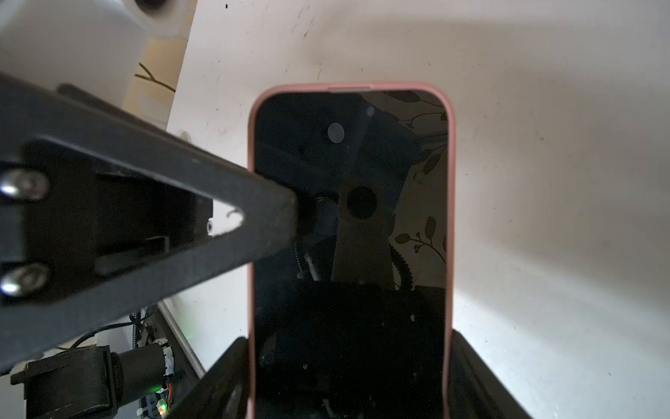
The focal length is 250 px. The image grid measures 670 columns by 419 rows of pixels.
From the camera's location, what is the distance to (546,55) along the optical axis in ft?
0.509

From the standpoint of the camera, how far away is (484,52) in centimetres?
17.7

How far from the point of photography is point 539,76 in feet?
0.513

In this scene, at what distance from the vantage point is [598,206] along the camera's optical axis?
136 mm

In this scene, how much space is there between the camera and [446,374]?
86 millimetres

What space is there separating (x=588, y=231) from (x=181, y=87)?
58.4 cm

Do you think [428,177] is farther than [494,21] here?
No

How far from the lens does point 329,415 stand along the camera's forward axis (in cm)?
9.0

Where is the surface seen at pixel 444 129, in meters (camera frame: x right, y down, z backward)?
(0.037, -0.026, -0.084)

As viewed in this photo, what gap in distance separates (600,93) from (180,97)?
1.844 feet

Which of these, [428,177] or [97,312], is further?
[428,177]

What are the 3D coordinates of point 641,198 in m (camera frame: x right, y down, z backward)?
(0.164, -0.005, -0.127)

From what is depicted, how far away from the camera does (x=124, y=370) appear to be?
344 millimetres

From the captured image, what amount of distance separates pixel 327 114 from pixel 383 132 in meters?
0.020

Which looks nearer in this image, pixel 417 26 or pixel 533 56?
pixel 533 56

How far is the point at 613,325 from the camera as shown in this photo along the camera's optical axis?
12.9 centimetres

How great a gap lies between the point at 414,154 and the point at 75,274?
0.337ft
